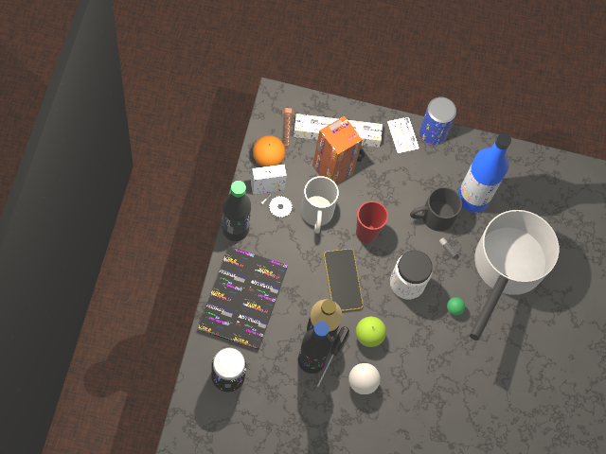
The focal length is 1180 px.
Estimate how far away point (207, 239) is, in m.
3.42
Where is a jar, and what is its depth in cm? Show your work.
Position in the image: (228, 370)
Edges: (211, 369), (245, 369)
Size in pixels = 245 - 211 = 34 px
True size ≈ 7.0 cm
Depth = focal length × true size / size in pixels = 1180 × 7.0 / 34 = 242.9 cm
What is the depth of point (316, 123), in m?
2.73
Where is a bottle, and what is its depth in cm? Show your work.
Position in the image: (236, 213)
Edges: (222, 210), (250, 210)
Size in pixels = 250 - 222 = 28 px
True size ≈ 5.9 cm
Depth = focal length × true size / size in pixels = 1180 × 5.9 / 28 = 248.6 cm
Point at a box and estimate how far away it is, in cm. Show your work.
Position in the image: (337, 150)
Edges: (317, 144), (357, 154)
Size in pixels = √((357 - 317)² + (154 - 144)²) = 41 px
True size ≈ 9.0 cm
Depth = focal length × true size / size in pixels = 1180 × 9.0 / 41 = 259.0 cm
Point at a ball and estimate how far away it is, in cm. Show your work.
Position in the image: (364, 378)
Edges: (348, 378), (379, 378)
Size in pixels = 379 - 348 = 31 px
True size ≈ 6.4 cm
Depth = focal length × true size / size in pixels = 1180 × 6.4 / 31 = 243.6 cm
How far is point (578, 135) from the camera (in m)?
3.65
